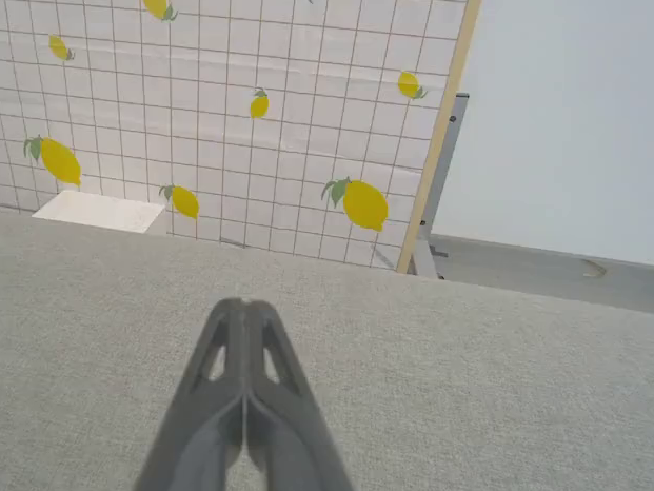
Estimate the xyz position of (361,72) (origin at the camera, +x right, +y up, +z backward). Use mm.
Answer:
(51, 270, -849)

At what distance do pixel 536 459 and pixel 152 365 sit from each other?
22.1 cm

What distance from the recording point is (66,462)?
23.4cm

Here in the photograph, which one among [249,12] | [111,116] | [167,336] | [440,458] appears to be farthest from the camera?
[111,116]

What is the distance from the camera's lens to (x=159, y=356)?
1.014 ft

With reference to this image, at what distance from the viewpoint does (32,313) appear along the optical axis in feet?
1.067

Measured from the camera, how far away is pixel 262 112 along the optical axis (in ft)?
2.909

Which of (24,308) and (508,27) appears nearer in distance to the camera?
(24,308)

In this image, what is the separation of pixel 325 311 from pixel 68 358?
182mm

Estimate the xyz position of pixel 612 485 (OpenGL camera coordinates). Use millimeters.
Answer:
(148, -126, -297)

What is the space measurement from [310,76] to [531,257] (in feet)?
2.109

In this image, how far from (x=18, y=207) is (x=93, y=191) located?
182 millimetres

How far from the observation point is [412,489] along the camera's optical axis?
0.266 m

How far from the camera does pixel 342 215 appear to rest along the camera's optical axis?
3.183 feet

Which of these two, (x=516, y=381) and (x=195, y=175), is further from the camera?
(x=195, y=175)

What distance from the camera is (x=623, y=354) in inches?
16.27

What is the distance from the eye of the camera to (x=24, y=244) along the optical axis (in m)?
0.406

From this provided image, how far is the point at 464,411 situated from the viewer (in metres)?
0.322

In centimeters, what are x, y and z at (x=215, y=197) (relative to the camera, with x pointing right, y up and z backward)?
(-21.0, 9.1, -97.0)

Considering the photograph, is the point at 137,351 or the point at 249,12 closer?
the point at 137,351

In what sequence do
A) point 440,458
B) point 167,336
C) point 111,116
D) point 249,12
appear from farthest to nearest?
1. point 111,116
2. point 249,12
3. point 167,336
4. point 440,458

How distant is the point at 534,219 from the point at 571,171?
11.4 centimetres

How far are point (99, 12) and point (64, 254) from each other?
1.970 feet
